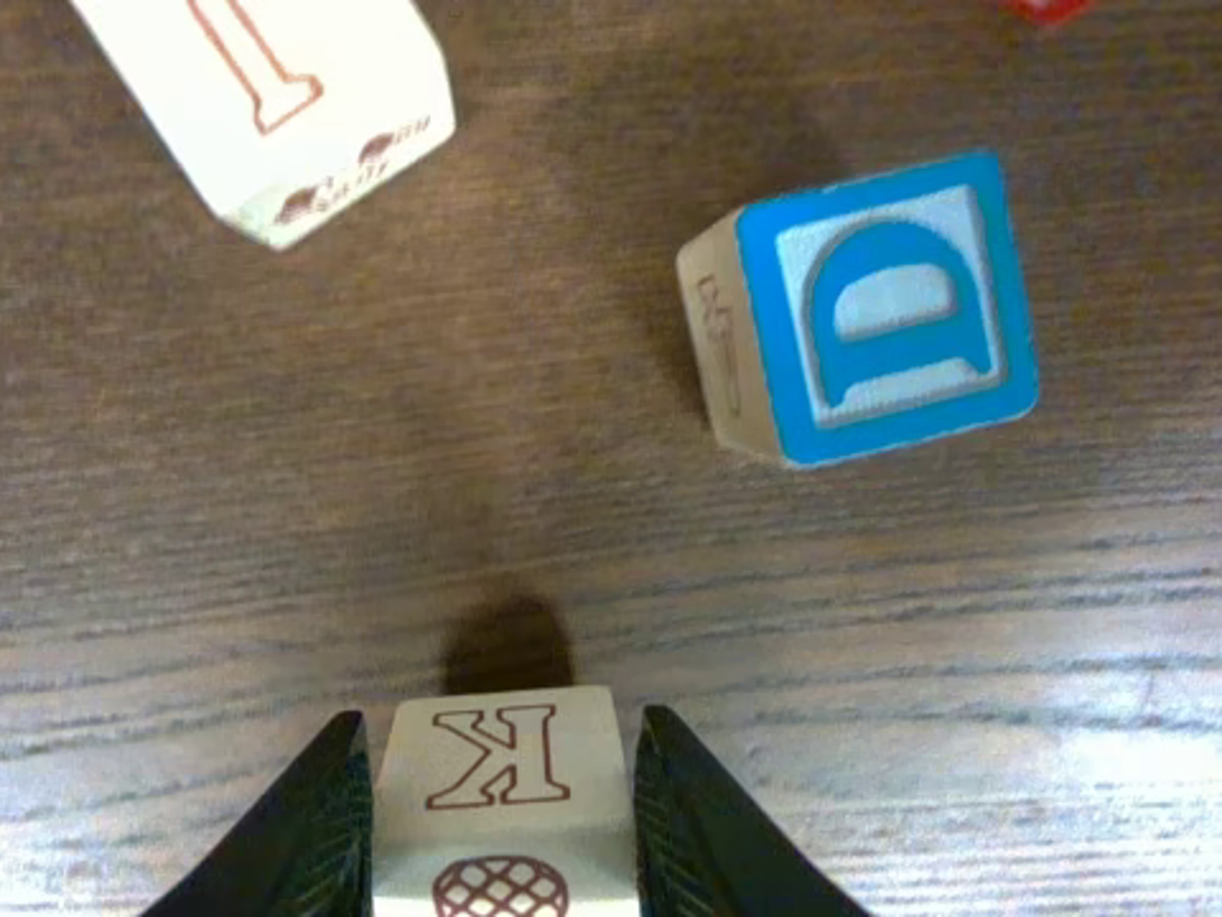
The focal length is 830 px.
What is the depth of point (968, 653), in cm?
12.7
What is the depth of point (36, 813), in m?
0.13
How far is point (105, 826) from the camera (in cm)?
12.9
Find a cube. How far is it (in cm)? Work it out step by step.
Location: (851, 281)
Edges: (830, 186), (890, 447)
Span in pixels = √((890 − 830)² + (447 − 186)²) = 268 px
Actual span ≈ 3.0 cm
Distance = focal length × actual span ÷ span in pixels = 830 × 3.0 ÷ 268 = 9.3 cm
